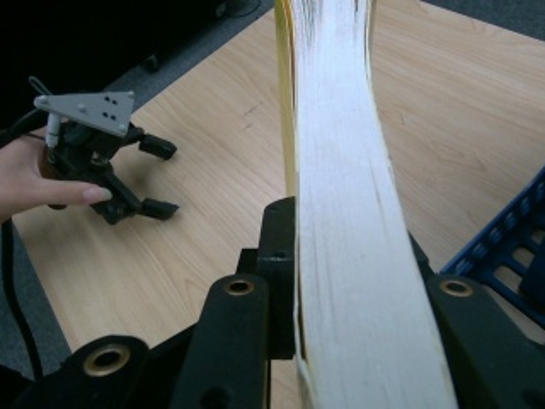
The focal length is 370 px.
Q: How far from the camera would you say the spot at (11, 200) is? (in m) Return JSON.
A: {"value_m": 0.349}
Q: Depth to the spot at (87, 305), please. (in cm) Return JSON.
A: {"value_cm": 39.6}
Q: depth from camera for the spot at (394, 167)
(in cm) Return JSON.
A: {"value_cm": 37.5}
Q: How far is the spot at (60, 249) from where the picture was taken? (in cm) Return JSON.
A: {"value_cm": 44.8}
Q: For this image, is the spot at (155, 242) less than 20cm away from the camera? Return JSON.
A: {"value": false}
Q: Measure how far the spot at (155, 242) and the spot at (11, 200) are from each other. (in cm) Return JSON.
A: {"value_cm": 13.7}
